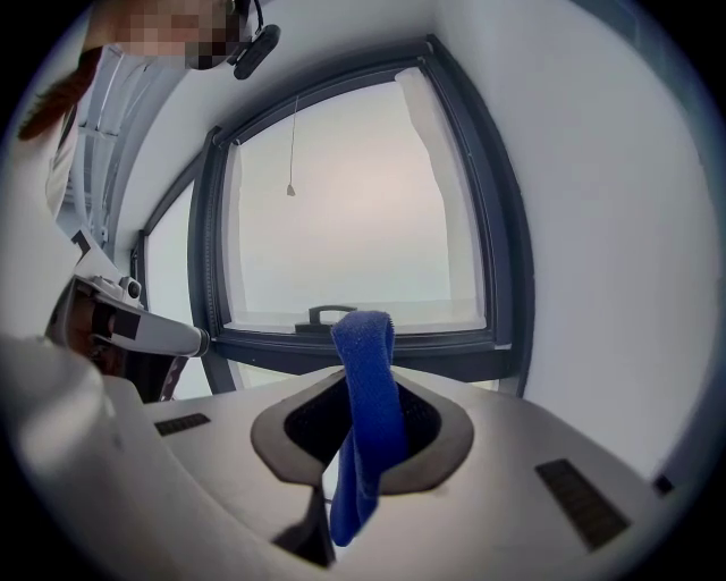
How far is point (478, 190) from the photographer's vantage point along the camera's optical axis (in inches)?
10.43

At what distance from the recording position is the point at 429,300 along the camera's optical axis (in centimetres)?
36.2

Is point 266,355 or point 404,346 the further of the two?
point 266,355

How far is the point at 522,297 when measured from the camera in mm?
228

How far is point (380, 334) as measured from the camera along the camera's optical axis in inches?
3.19

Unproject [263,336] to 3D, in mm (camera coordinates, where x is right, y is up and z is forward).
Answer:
(-282, -140, 421)

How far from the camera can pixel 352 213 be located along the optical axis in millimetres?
395

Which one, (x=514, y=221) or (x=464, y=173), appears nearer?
(x=514, y=221)

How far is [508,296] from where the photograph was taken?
0.246 meters

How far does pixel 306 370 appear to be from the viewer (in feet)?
1.239

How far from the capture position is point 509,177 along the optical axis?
0.212 m

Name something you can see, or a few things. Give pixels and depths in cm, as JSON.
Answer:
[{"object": "blue cloth", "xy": [364, 338], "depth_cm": 7.9}]

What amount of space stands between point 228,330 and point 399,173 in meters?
0.692

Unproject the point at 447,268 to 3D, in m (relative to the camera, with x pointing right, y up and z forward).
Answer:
(0.176, 0.038, 0.346)

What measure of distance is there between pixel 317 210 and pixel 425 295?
13.63 inches

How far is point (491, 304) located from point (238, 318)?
74.1 cm

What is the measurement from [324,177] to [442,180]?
0.979 feet
